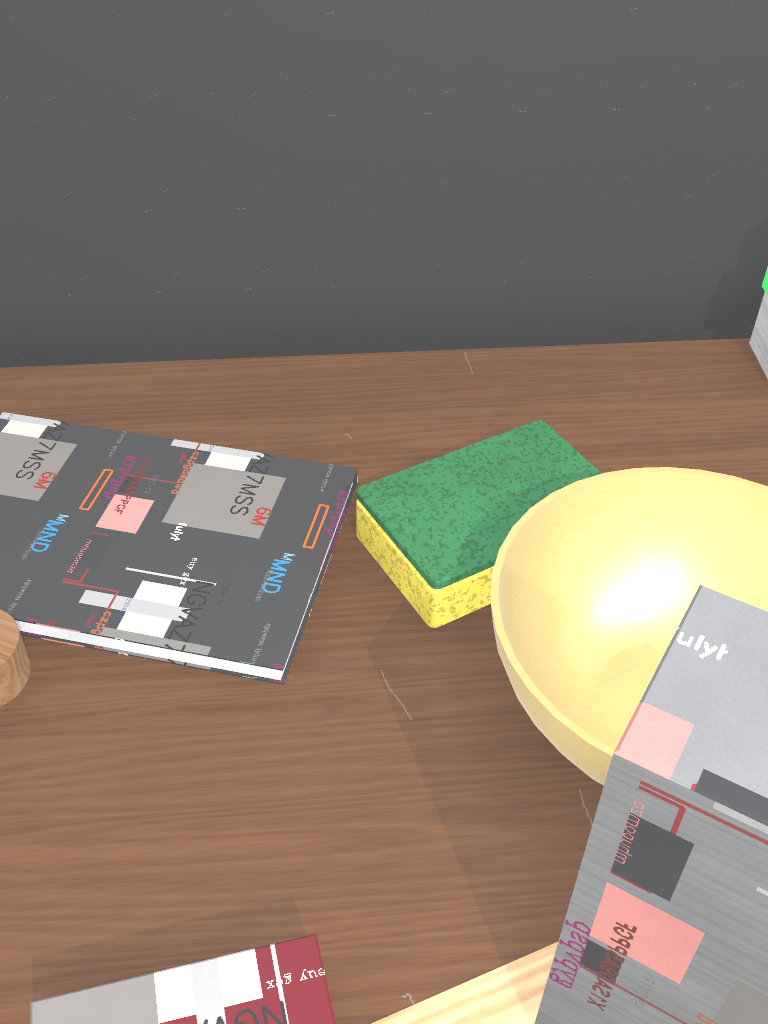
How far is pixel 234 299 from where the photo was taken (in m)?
0.624

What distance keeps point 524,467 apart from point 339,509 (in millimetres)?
92

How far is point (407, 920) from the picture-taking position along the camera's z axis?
1.220 ft

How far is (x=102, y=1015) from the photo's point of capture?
0.318m

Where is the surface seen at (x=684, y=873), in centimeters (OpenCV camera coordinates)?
(7.1, 8.6, 24.8)

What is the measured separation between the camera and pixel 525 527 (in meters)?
0.431

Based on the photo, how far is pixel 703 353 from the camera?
63.5 centimetres

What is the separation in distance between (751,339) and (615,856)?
45.6cm

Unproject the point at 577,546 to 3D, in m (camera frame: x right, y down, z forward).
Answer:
(0.085, 0.015, 0.460)

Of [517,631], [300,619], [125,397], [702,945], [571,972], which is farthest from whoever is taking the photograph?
[125,397]

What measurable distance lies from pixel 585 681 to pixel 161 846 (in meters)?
0.185

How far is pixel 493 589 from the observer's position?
40.2 centimetres

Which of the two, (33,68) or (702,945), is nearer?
(702,945)

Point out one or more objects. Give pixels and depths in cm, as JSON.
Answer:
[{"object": "sponge", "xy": [461, 515], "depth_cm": 47.9}, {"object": "bowl", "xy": [617, 592], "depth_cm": 46.9}]

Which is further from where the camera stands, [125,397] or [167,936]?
[125,397]

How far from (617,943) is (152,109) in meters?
0.455

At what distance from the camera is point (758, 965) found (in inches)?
10.02

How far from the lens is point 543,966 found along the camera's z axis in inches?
14.16
